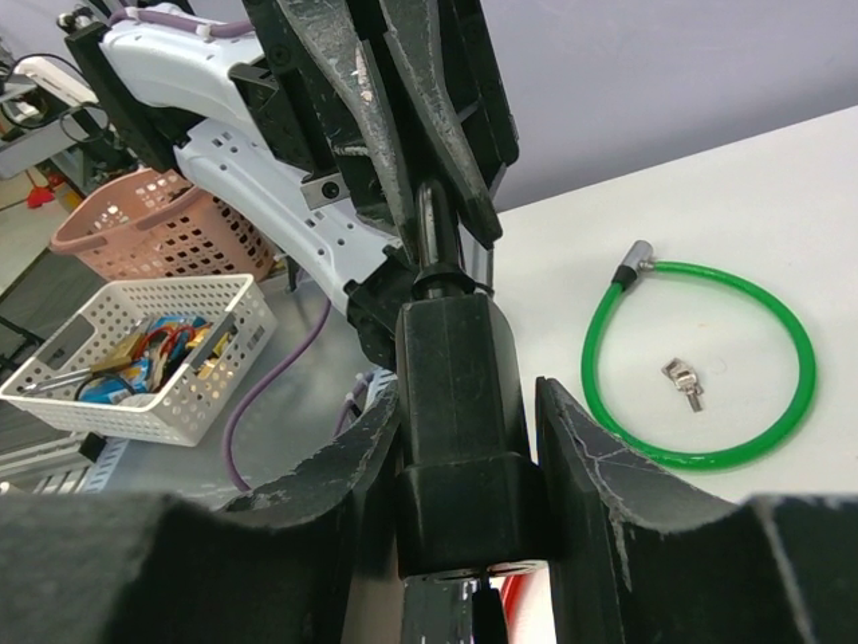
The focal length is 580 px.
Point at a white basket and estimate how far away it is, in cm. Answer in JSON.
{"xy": [185, 415], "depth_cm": 62.6}
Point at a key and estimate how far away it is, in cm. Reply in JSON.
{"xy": [679, 372], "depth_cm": 48.3}
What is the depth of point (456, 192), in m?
0.13
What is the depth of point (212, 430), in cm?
65.8
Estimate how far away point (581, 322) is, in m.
0.57
